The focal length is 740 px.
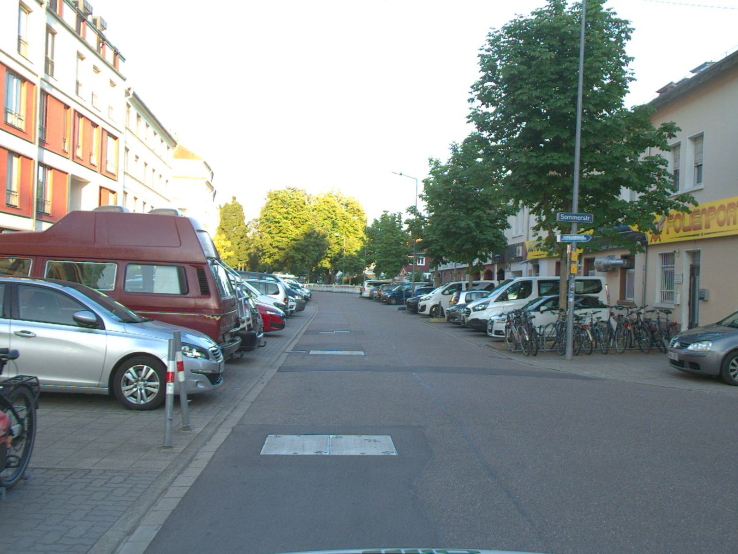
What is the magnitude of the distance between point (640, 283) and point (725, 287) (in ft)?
19.9

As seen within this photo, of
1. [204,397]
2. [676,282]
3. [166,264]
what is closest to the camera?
[204,397]

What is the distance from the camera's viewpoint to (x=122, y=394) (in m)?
8.83

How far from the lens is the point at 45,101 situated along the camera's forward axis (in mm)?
38717

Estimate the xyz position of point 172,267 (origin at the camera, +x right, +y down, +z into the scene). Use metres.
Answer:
(-3.02, -0.14, 11.49)

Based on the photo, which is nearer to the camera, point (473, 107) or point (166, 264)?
point (166, 264)

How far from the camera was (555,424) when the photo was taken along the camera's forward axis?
883cm

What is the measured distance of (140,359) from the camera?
8938 millimetres

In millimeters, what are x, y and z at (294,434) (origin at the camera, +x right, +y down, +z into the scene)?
(-788, 1590, 7941)

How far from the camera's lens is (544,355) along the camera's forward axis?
61.1ft

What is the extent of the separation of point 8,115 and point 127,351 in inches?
1181

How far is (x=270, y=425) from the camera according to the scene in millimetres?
8471

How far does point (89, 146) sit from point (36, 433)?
4291 cm

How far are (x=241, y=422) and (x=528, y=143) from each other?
13595 mm

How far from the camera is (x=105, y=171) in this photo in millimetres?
48297

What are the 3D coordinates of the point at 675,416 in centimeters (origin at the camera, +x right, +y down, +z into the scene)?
(402, 174, 973)

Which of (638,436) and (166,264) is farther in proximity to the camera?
(166,264)

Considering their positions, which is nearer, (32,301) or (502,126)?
(32,301)

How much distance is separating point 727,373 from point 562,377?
2.89m

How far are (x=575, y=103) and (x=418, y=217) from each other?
102 feet

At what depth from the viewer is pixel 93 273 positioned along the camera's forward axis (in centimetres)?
1148

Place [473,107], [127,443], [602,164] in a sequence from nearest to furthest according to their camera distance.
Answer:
[127,443]
[602,164]
[473,107]

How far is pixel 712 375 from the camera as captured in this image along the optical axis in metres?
14.0
